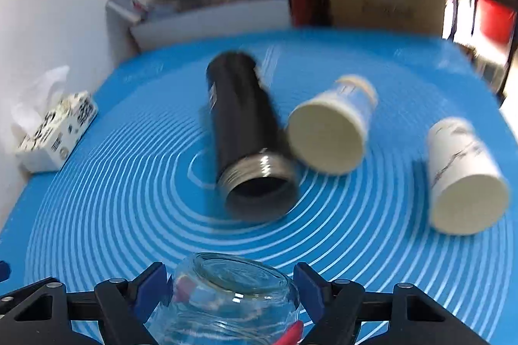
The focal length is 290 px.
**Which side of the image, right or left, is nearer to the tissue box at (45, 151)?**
left

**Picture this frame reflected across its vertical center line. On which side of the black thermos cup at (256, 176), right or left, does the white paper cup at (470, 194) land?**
left

